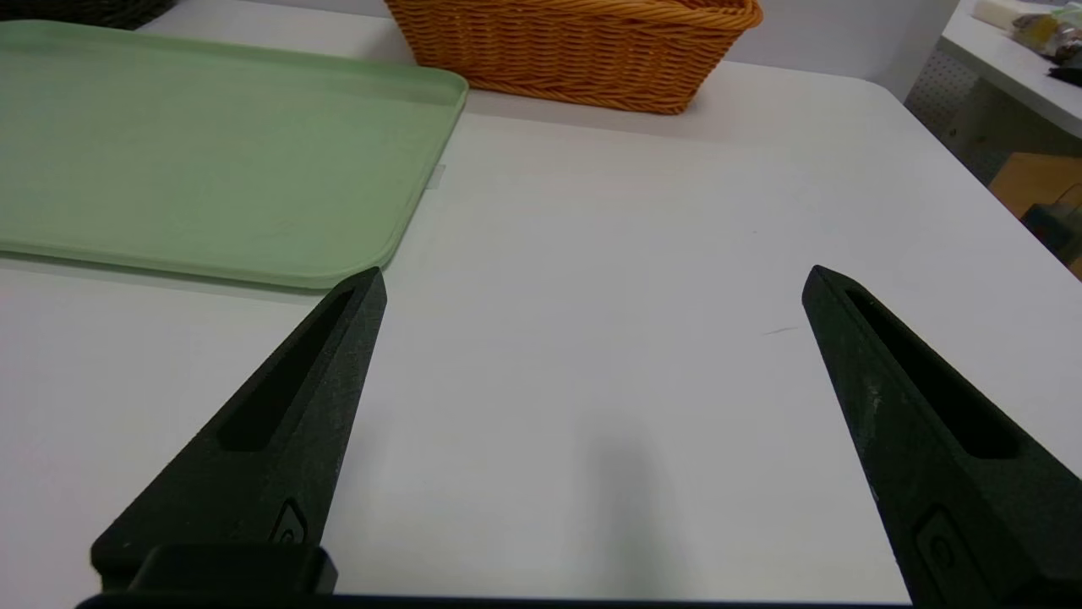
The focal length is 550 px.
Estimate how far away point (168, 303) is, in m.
0.247
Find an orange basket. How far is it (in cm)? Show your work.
Location: (576, 51)
Edge pixels: (415, 57), (723, 57)
Size in pixels = 723 - 415 = 308 px
Real size: about 23.7 cm
Depth = focal length * real size / size in pixels = 550 * 23.7 / 308 = 42.3 cm
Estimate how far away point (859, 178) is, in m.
0.399
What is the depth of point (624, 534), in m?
0.189
